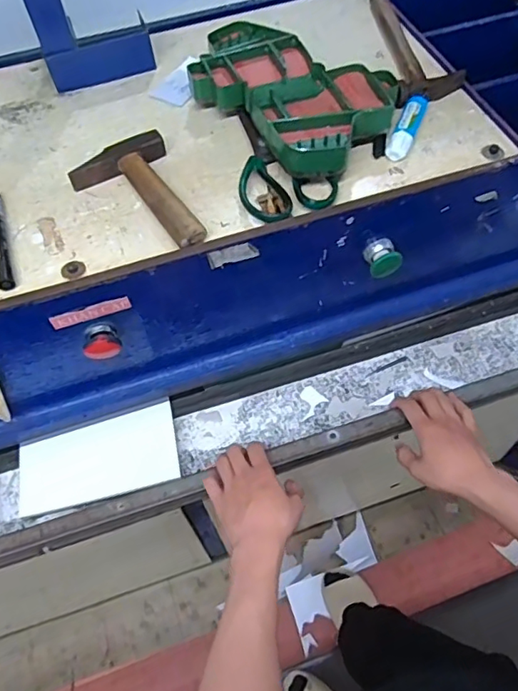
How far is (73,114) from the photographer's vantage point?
0.680m

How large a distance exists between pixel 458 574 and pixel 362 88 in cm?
128.3

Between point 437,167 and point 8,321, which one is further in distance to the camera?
point 437,167

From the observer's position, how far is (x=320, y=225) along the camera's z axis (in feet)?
1.842

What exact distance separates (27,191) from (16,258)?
0.335 feet

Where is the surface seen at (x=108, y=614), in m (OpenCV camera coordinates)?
(-0.413, 0.740, 1.490)

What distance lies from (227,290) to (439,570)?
46.34 inches

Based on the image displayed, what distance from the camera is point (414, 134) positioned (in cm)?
60.5

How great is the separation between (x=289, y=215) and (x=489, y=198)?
0.231 meters

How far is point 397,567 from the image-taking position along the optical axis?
55.74 inches

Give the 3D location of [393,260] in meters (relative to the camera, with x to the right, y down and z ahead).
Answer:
(0.150, -0.095, 0.606)

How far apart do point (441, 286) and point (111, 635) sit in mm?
1320

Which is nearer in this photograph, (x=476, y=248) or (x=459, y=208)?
(x=459, y=208)

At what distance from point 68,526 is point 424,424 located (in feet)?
1.451

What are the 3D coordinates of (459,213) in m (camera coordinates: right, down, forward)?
(0.224, -0.147, 0.606)

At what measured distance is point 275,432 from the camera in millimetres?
723

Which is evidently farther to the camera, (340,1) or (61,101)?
(340,1)

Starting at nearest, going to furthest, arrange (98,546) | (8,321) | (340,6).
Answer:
(8,321) < (340,6) < (98,546)

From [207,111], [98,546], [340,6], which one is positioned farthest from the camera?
[98,546]

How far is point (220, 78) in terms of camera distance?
0.656 meters

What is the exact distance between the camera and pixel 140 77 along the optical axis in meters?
0.706

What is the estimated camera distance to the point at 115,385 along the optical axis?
678 mm

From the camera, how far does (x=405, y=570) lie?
141.6cm
